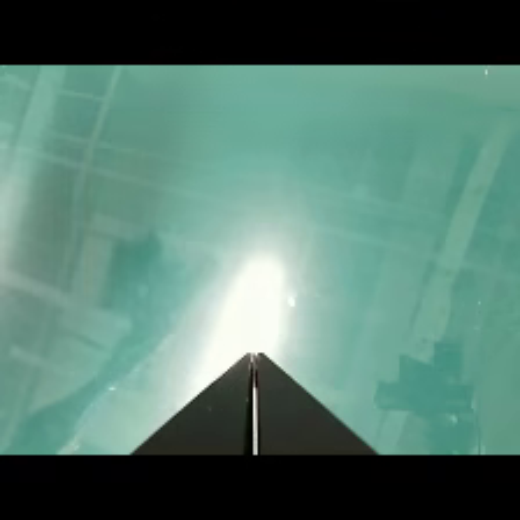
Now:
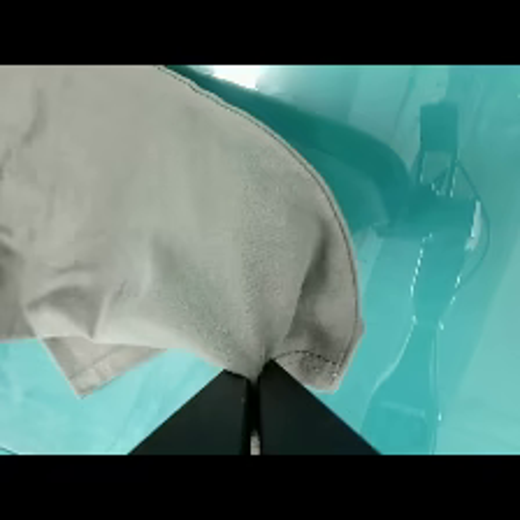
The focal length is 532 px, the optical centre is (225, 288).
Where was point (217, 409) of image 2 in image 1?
on the gripper
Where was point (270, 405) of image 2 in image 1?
on the gripper
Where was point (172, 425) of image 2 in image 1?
on the gripper
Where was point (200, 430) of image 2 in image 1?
on the gripper
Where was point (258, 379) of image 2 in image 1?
on the gripper
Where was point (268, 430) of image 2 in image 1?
on the gripper
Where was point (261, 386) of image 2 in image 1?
on the gripper
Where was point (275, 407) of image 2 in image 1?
on the gripper
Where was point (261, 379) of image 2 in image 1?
on the gripper
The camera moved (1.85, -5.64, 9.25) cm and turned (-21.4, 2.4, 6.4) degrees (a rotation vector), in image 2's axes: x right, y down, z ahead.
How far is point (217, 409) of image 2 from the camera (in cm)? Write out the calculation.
Same point in image 1: it moves with the camera, so can't triangulate
Depth ≈ 12.4 cm
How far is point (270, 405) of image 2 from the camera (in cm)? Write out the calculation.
Same point in image 1: it moves with the camera, so can't triangulate
Depth ≈ 13.1 cm
